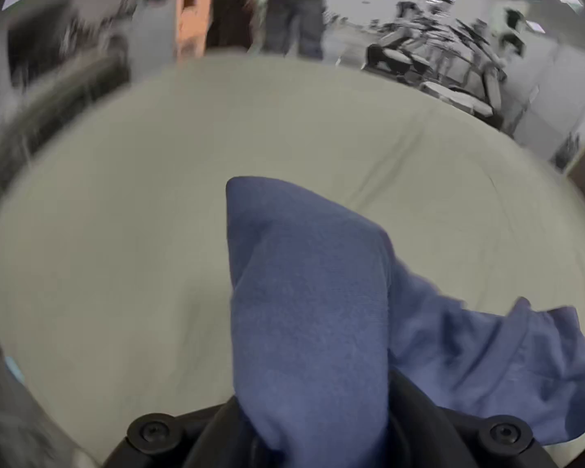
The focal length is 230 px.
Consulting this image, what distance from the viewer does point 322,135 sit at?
38.2cm

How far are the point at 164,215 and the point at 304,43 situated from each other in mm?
1588

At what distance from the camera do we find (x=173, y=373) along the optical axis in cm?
15.4

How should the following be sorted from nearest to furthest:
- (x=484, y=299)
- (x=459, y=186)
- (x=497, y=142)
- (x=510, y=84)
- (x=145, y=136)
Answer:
(x=484, y=299), (x=459, y=186), (x=145, y=136), (x=497, y=142), (x=510, y=84)

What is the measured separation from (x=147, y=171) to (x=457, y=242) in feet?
1.49

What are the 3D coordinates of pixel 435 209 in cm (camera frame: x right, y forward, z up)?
(19.7, 28.0, 3.6)

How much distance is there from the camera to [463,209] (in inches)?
11.23

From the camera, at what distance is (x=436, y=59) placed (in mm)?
2785

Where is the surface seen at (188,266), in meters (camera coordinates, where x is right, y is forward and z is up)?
(-0.104, 0.216, -0.031)

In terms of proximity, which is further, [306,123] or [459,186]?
[306,123]

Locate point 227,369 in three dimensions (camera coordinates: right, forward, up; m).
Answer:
(-0.055, 0.160, -0.105)

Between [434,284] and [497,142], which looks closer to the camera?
[434,284]

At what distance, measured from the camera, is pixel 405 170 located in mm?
333

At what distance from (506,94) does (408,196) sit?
401.3cm

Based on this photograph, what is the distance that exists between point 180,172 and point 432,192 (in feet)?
1.23

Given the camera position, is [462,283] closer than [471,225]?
Yes

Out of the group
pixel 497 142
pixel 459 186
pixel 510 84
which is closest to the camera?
pixel 459 186

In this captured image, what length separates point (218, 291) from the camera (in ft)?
0.66

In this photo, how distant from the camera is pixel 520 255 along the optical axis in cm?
23.3

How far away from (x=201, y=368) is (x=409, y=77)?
4249mm

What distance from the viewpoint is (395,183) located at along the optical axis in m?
0.31

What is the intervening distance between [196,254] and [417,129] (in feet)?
1.71

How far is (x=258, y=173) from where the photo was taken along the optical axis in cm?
30.5
